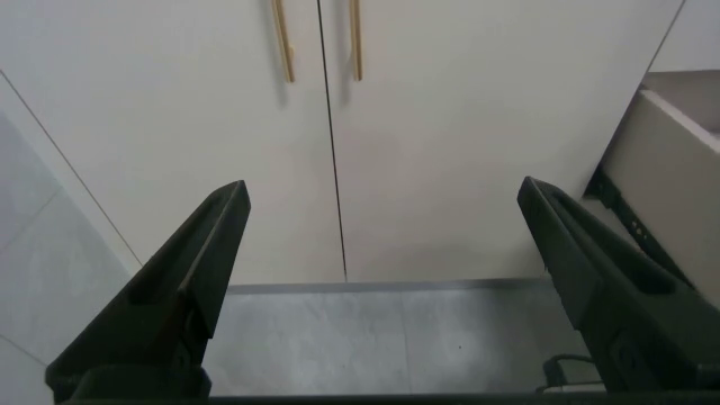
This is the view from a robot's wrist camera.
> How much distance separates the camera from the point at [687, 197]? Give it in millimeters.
about 429 millimeters
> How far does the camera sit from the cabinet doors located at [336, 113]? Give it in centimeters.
about 47.2 centimeters
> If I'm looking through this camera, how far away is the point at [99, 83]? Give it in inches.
about 17.4 inches
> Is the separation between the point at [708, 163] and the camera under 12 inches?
no
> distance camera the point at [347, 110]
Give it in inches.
about 18.5 inches
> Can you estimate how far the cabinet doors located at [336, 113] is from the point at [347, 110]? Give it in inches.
about 0.5 inches
